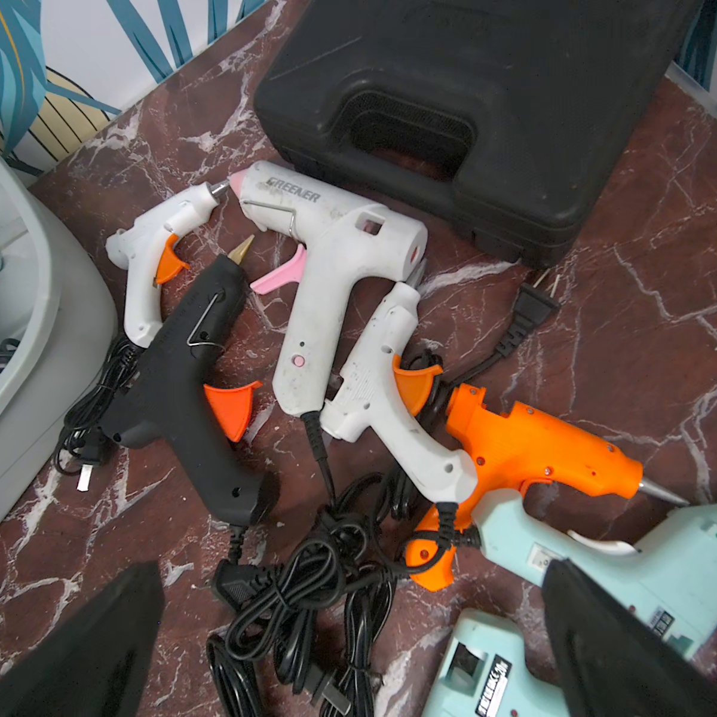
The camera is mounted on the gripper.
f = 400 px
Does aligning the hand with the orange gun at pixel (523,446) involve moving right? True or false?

true

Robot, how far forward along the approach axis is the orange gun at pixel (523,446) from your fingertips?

Around 119 millimetres forward.

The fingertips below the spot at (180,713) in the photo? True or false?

False.

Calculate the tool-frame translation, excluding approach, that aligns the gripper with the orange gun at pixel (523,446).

Move 97 millimetres right and 57 millimetres down.

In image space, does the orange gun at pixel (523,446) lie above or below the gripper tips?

The orange gun at pixel (523,446) appears above the gripper tips in the shot.

